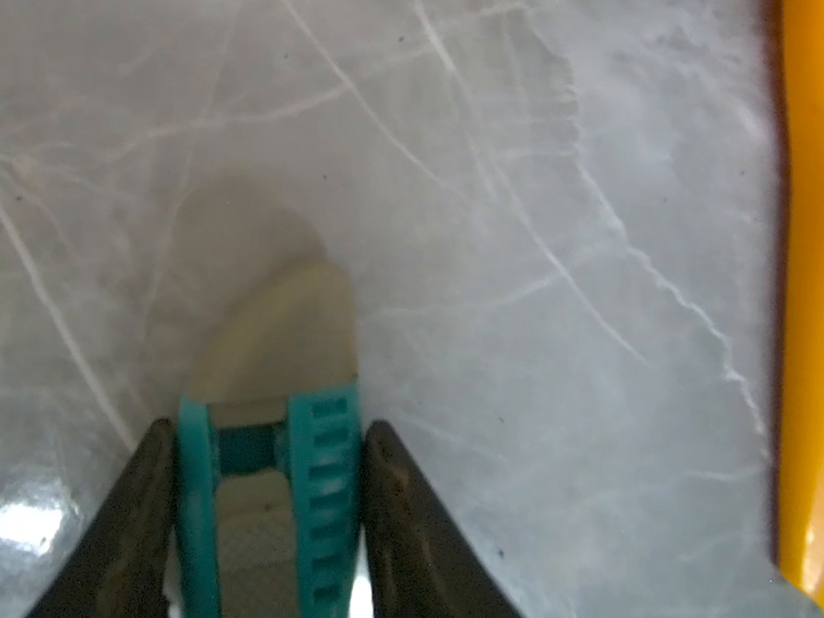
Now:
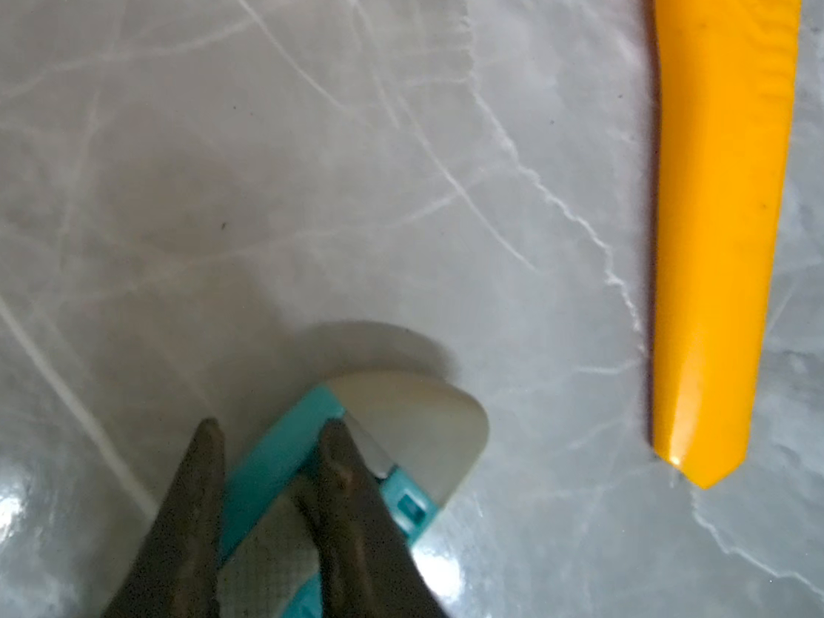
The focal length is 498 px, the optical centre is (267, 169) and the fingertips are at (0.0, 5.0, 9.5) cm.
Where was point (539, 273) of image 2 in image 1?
[648, 365]
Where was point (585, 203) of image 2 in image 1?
[702, 289]
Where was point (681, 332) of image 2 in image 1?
[815, 439]
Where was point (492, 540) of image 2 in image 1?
out of view
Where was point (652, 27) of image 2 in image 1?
[781, 98]
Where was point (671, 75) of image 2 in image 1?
[807, 155]
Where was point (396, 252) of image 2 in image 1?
[491, 334]
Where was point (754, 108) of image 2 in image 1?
out of view
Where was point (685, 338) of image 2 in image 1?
[819, 446]
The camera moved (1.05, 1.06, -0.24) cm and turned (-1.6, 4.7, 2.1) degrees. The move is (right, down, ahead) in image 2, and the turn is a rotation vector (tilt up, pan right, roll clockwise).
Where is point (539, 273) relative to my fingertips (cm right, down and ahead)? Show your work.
Same point in image 1: (648, 365)
Lens distortion: small, but non-square pixels can throw off triangulation
Depth ≈ 11.8 cm
Right of the camera ≈ 6.5 cm
Down from the camera ≈ 2.3 cm
From the fingertips = (right, down, depth) − fingertips = (6.5, 2.3, 11.8) − (0.0, 5.0, 9.5) = (6.5, -2.7, 2.3) cm
Between the fingers? no
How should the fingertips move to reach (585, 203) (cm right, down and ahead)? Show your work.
Same point in image 1: (702, 289)
Lens distortion: small
Without the rotation = (702, 289) rotated by (1.6, -4.7, -2.1) degrees = (636, 253)
Shift in x = 636 − 585 = 51 px
Pixels from centre = 636 − 267 = 369 px
Depth = (focal length × move right − pixels from centre × move ahead) / shift = (498 × 1.05 − 369 × (-0.24)) / 51 = (522.9 − (-88.56)) / 51 = 611.46 / 51 = 12.0 cm
Right of the camera = (x − centre x) × depth / focal length = (585 − 267) × 12.0 / 498 = 7.7 cm
Down from the camera = (y − centre y) × depth / focal length = (203 − 169) × 12.0 / 498 = 0.8 cm
From the fingertips = (right, down, depth) − fingertips = (7.7, 0.8, 12.0) − (0.0, 5.0, 9.5) = (7.7, -4.2, 2.5) cm
Between the fingers? no
